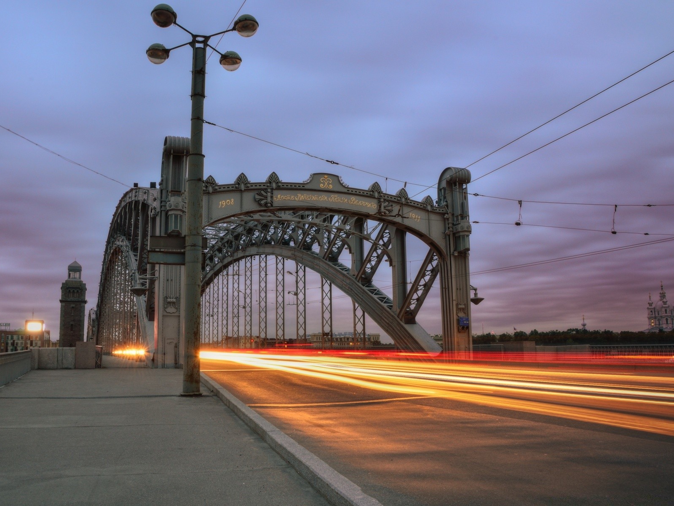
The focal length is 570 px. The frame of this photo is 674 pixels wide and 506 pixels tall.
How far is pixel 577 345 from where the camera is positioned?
3026 cm

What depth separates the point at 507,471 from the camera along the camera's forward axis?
18.8ft

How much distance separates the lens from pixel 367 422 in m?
9.09

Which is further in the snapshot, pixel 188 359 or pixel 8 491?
pixel 188 359

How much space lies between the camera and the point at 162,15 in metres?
12.1

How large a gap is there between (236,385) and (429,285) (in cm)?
1965

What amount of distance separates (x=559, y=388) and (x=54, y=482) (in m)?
12.7

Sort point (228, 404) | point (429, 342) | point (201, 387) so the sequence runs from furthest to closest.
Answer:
point (429, 342)
point (201, 387)
point (228, 404)

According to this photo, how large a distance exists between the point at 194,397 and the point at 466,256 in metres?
23.9

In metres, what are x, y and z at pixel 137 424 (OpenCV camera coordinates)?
(-3.05, 2.63, 8.53)

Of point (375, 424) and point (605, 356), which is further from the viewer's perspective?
point (605, 356)

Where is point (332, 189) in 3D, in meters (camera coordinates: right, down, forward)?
(-0.24, -3.51, 31.31)

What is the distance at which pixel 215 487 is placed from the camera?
499 centimetres

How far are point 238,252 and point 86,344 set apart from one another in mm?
31303

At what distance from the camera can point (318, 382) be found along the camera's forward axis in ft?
59.4

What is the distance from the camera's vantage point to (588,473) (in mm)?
5642

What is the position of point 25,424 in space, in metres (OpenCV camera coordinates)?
(-4.78, 2.63, 8.45)

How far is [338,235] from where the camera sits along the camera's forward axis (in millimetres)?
39140

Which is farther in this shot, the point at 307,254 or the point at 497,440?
the point at 307,254

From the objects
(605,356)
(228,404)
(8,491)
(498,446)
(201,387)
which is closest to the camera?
(8,491)

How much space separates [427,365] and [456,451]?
2262cm

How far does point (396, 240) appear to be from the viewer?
1373 inches

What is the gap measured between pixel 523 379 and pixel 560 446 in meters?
11.6
